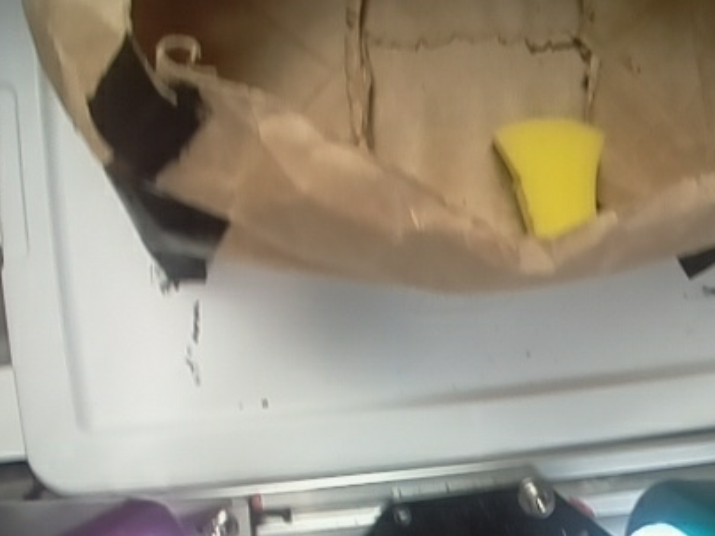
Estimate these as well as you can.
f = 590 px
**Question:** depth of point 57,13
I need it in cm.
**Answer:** 15.9 centimeters

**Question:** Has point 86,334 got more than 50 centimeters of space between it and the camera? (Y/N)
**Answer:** N

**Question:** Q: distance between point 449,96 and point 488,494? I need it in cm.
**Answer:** 18.4 centimeters

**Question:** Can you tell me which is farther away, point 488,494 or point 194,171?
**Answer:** point 488,494

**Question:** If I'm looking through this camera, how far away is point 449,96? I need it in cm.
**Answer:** 28.2 centimeters

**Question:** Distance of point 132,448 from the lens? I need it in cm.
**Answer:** 26.8 centimeters

